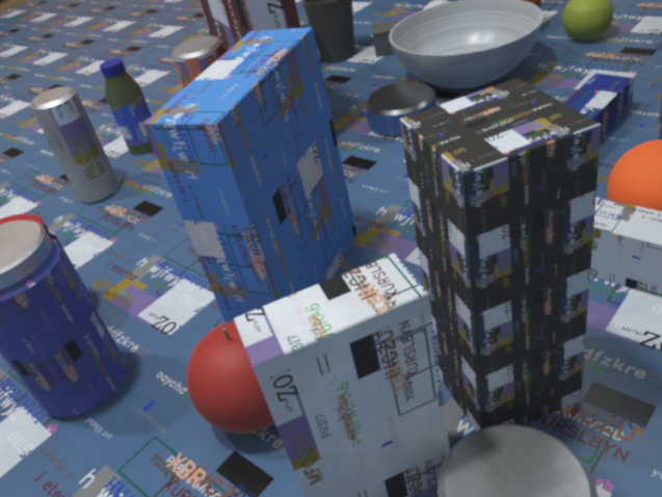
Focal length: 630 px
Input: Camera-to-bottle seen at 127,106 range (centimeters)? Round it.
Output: 81 cm
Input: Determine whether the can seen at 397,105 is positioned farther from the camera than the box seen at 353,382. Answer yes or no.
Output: yes
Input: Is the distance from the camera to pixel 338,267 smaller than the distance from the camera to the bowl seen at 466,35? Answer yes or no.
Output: yes
